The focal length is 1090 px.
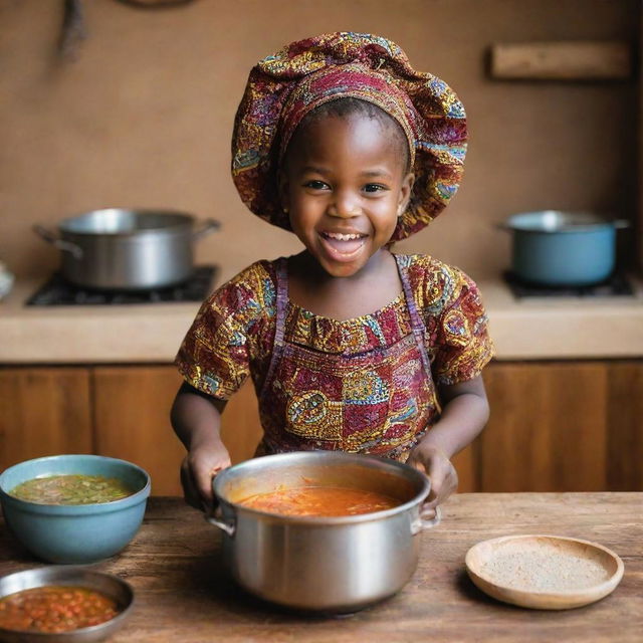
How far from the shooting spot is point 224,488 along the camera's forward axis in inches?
52.4

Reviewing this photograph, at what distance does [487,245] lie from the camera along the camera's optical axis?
11.0 feet

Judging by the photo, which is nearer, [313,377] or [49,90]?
[313,377]

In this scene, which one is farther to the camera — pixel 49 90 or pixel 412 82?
pixel 49 90

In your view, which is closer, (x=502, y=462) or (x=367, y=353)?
(x=367, y=353)

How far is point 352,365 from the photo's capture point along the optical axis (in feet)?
5.54

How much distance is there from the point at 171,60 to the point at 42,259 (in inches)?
28.9

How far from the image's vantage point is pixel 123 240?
2936mm

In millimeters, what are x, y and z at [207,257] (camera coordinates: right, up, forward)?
(-354, 198, 3396)

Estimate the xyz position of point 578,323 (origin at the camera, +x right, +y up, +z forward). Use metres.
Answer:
(0.67, 0.00, 2.84)

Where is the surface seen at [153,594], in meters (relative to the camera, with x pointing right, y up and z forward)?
(-0.20, -0.33, 1.33)

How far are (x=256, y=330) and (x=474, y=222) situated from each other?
1.77m

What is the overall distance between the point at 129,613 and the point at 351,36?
0.88m

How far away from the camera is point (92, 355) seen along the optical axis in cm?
286

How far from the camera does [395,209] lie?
1.57 metres

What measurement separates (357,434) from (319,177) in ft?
1.38

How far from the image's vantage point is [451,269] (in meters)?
1.74

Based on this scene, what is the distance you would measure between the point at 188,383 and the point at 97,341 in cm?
123

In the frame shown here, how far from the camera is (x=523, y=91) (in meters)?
3.27

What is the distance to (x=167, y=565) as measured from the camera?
4.64 feet

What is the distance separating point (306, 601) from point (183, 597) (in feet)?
0.63
